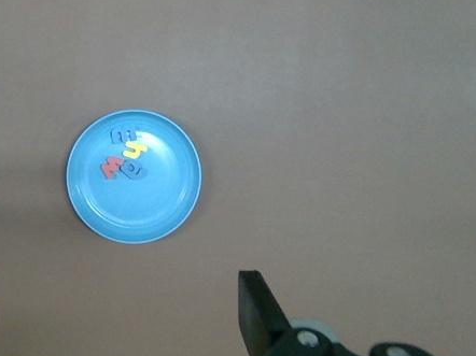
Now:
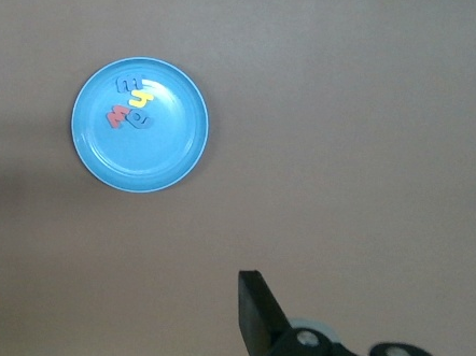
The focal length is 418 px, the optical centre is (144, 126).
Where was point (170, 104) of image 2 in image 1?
[163, 155]
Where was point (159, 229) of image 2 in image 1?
[154, 281]
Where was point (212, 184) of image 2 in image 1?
[206, 233]
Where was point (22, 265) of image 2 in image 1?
[12, 321]
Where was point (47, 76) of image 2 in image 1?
[43, 128]
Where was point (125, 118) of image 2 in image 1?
[119, 169]
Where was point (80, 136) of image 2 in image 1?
[74, 187]
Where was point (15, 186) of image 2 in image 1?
[8, 239]
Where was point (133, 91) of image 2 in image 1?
[127, 143]
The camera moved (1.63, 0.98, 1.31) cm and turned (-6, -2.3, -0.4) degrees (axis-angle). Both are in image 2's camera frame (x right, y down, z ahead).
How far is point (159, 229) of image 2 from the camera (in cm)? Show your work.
Match in image 1: (154, 281)
Lens distortion: small
Without the rotation = (154, 281) rotated by (6, 2.3, 0.4) degrees = (169, 233)
Disparity in x = 169 - 159 = 10 px
Pixels from centre = 169 - 144 = 25 px
Depth = (focal length * move right - pixels from centre * move ahead) / disparity = (418 * 1.63 - 25 * 1.31) / 10 = (681.34 - 32.75) / 10 = 648.59 / 10 = 64.9 cm
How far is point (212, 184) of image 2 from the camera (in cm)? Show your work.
Match in image 1: (206, 233)
Lens distortion: small
Without the rotation = (206, 233) rotated by (6, 2.3, 0.4) degrees = (221, 188)
Disparity in x = 221 - 212 = 9 px, too small to triangulate
Estimated depth ~ 63.3 cm
